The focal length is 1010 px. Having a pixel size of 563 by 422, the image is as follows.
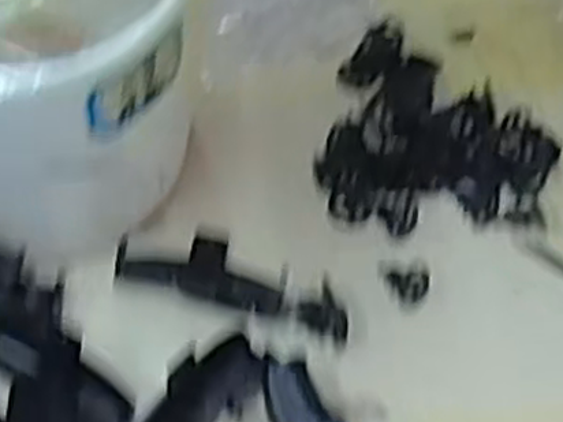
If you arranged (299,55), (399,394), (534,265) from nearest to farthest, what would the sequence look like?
1. (399,394)
2. (534,265)
3. (299,55)

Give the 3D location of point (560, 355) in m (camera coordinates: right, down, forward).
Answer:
(0.066, 0.035, 0.253)

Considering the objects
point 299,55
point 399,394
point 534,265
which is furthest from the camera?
point 299,55

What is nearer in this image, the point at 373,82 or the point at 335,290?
the point at 335,290

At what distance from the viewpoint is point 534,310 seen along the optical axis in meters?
0.260

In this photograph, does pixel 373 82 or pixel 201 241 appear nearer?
pixel 201 241

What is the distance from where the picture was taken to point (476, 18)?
1.033 feet

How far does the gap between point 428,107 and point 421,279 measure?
0.056 meters

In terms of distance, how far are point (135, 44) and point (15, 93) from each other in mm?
26

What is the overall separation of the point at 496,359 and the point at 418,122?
0.071 metres

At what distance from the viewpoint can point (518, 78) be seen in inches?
11.93

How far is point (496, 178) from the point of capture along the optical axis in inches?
10.91

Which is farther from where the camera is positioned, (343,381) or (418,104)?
(418,104)

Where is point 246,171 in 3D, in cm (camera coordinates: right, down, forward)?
(-0.9, -1.1, 27.2)

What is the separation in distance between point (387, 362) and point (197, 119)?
0.277 ft

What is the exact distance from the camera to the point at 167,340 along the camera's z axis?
0.794 ft

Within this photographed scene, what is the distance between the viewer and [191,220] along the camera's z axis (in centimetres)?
26.0

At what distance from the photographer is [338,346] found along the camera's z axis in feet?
0.809

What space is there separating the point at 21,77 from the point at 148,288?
7.4 centimetres

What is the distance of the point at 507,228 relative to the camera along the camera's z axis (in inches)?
10.65

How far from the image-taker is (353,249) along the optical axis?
0.262m

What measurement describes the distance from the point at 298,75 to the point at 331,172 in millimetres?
35

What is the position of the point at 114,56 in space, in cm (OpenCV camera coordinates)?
(-3.3, -3.1, 19.7)
